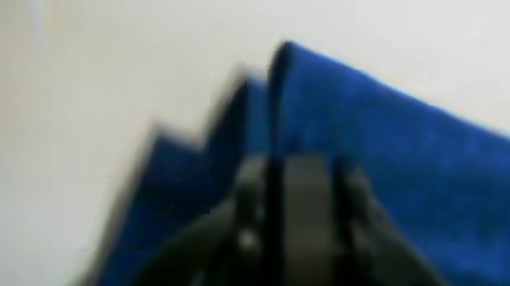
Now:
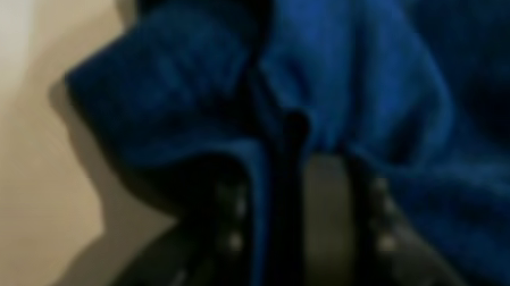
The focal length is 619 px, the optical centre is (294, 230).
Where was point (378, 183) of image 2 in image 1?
on the gripper
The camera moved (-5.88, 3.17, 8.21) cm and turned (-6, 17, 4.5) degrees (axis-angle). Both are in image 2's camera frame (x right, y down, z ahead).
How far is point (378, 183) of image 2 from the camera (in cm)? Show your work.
Same point in image 1: it moves with the camera, so can't triangulate
Depth by eye ≈ 10.9 cm
